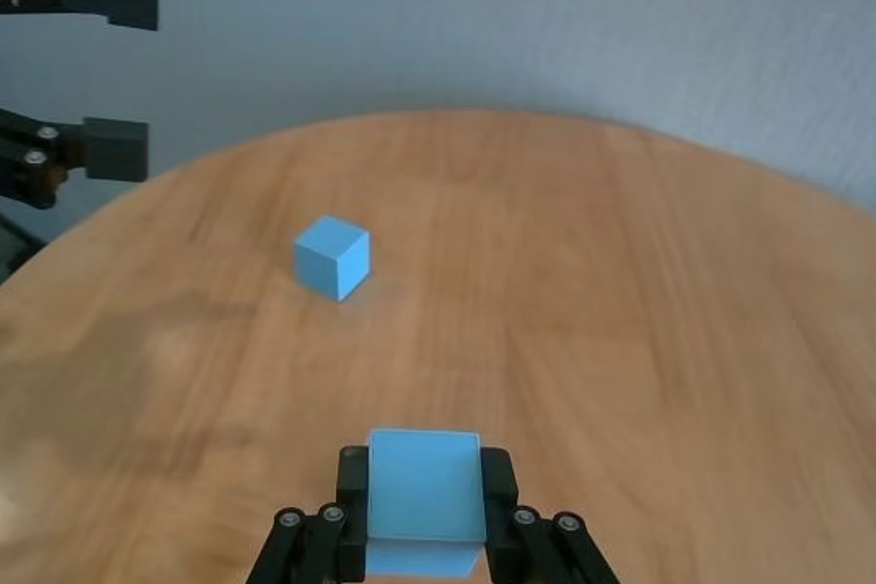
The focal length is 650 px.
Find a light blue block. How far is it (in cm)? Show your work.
Pixel: (428, 530)
Edges: (425, 574), (429, 431)
Span in the image = √((429 − 425)² + (574 − 431)²) = 143 px
True span ≈ 3.5 cm
Distance from the camera = focal length × true span / span in the image = 650 × 3.5 / 143 = 15.9 cm
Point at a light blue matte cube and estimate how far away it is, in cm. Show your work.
Pixel: (333, 248)
Edges: (295, 240), (367, 272)
Span in the image = √((367 − 295)² + (272 − 240)²) = 79 px
True span ≈ 4.5 cm
Distance from the camera = focal length × true span / span in the image = 650 × 4.5 / 79 = 37.0 cm
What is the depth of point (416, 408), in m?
0.304
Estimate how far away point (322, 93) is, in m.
0.689
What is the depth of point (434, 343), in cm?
33.4
